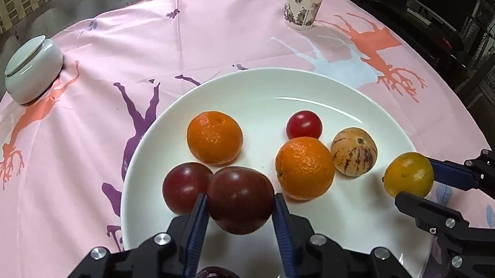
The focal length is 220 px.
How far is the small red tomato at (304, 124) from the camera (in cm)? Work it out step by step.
Physical size ≈ 3.1 cm
Edges: (286, 124), (322, 124)
Size in pixels = 322 − 286 = 36 px
Depth = focal length × physical size / size in pixels = 220 × 3.1 / 36 = 18.9 cm
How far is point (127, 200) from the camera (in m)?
0.137
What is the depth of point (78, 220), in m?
0.155
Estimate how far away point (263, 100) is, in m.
0.212
